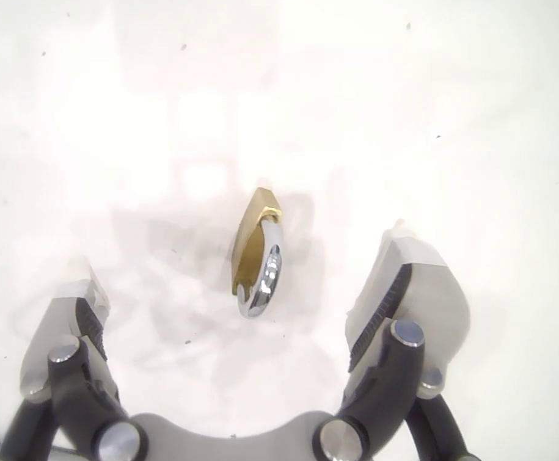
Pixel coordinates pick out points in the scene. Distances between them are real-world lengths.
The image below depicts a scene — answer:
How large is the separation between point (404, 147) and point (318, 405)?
0.182 meters

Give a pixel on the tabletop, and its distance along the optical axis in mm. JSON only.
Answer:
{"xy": [405, 88], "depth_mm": 143}

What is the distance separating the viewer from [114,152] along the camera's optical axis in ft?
0.432

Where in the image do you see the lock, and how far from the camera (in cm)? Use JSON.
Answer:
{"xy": [252, 222], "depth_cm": 12.9}

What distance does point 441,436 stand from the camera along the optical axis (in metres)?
0.073

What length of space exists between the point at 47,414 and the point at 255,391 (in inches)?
6.09

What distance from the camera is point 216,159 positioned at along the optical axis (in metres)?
0.141

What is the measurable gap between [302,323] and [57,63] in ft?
0.600

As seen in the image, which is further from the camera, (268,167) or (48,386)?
(268,167)

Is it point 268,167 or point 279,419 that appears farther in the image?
point 279,419

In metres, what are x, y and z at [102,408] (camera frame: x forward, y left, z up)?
(0.061, 0.041, -0.042)

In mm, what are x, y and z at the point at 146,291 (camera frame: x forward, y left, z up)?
(160, 76, -35)

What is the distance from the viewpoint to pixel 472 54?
0.141m

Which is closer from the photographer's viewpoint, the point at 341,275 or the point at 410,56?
the point at 410,56

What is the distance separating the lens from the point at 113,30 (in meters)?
0.115

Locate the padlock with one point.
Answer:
(255,259)

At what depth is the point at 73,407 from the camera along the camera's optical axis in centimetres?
6.1

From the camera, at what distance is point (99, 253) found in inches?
5.80

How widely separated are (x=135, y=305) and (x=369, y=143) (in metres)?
0.154

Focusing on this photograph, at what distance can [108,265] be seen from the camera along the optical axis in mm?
151
